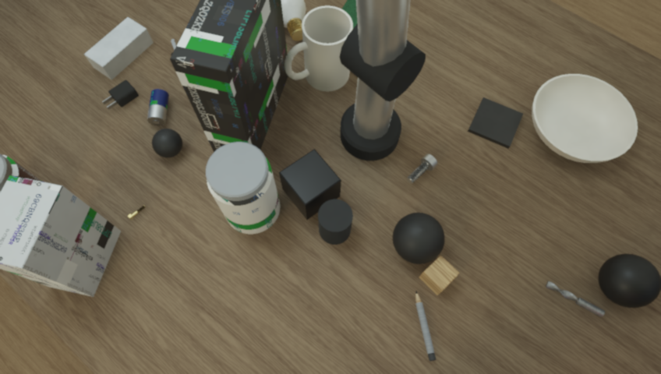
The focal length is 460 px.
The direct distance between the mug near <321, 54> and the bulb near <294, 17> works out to 12.7 cm.
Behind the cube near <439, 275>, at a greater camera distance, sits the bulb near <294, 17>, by 15.7 cm.
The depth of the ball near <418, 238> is 56.4 cm.
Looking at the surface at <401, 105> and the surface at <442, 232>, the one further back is the surface at <401, 105>.
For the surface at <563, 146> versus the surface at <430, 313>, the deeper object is the surface at <563, 146>.
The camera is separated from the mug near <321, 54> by 65.0 cm.
